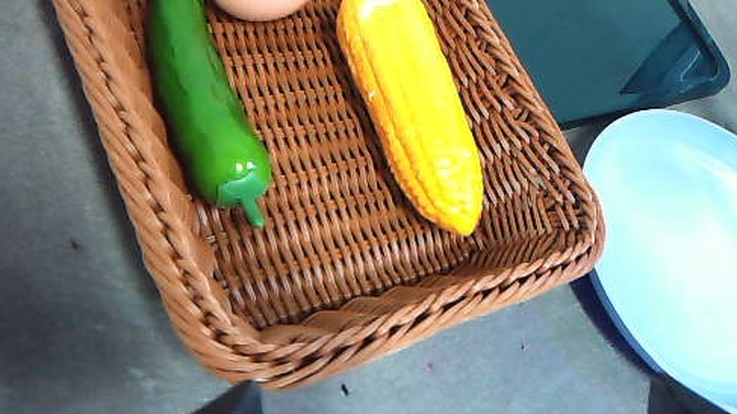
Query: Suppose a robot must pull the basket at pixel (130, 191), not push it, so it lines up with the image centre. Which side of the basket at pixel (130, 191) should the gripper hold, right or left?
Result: right
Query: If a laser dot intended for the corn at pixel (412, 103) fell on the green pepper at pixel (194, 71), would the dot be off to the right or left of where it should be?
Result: left
